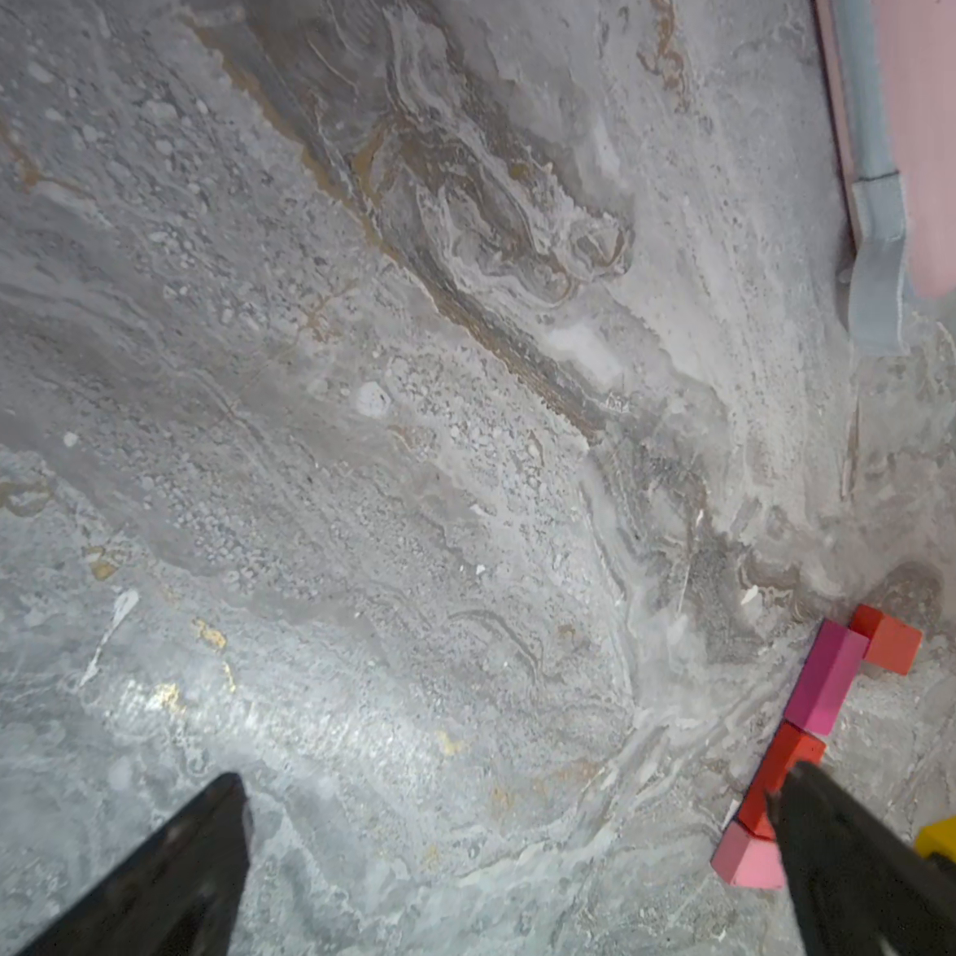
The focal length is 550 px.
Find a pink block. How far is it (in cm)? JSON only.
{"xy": [835, 656], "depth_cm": 30.9}
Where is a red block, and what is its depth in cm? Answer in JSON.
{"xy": [895, 639], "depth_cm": 33.7}
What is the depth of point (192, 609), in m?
0.159
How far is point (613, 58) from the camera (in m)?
0.182
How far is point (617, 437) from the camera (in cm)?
21.9
